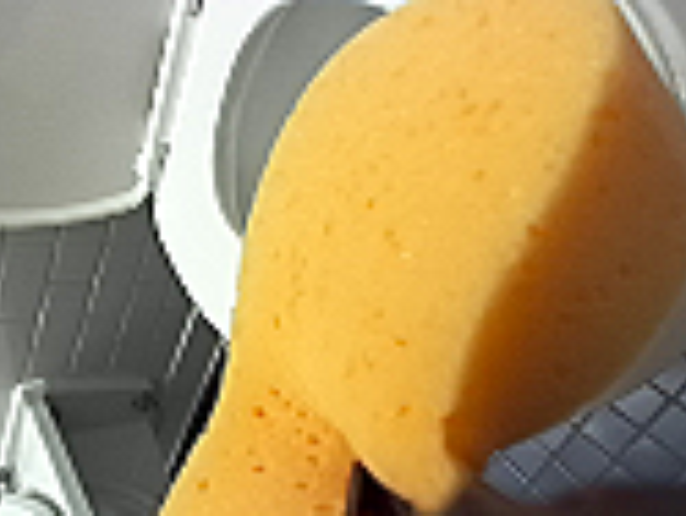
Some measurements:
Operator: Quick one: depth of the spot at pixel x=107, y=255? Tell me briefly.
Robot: Relative to the camera, the spot at pixel x=107, y=255 sits at a depth of 868 millimeters.
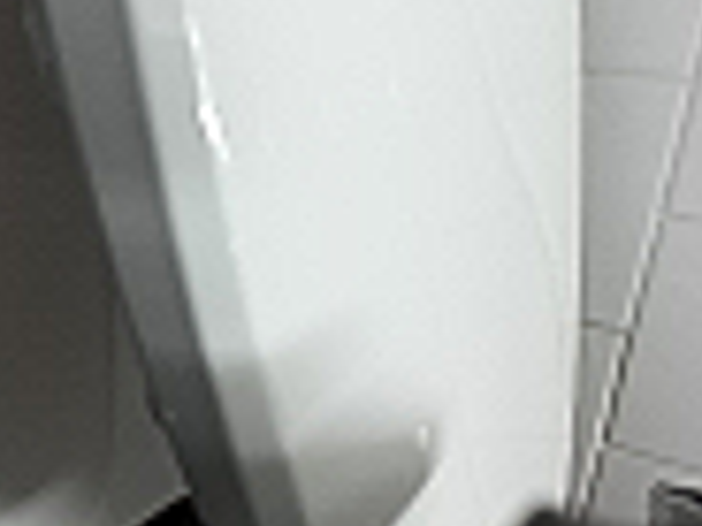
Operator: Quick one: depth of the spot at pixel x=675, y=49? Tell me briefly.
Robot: Relative to the camera, the spot at pixel x=675, y=49 sits at a depth of 408 millimeters.
